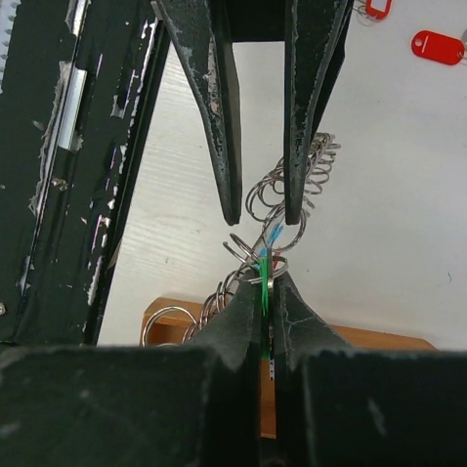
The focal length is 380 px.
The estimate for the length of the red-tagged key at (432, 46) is 5 centimeters.
